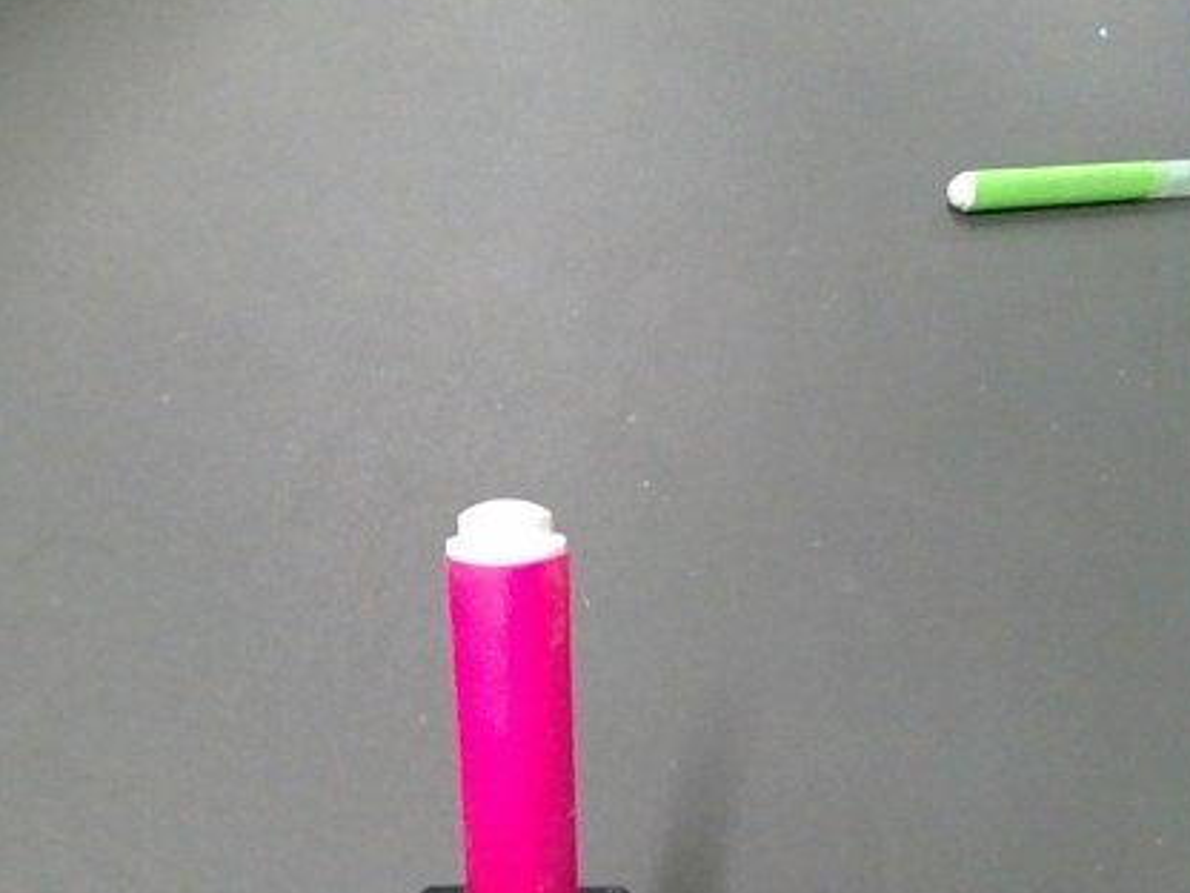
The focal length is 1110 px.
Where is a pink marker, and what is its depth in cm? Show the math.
Pixel: (516, 857)
Endpoints: (464, 859), (575, 855)
Apparent size = sqrt((575 - 464)**2 + (859 - 855)**2) = 111 px
True size ~ 1.5 cm
Distance from the camera = focal length * true size / apparent size = 1110 * 1.5 / 111 = 15.0 cm
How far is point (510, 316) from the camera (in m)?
0.395
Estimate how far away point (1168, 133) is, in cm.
51.7
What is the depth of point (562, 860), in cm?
14.7
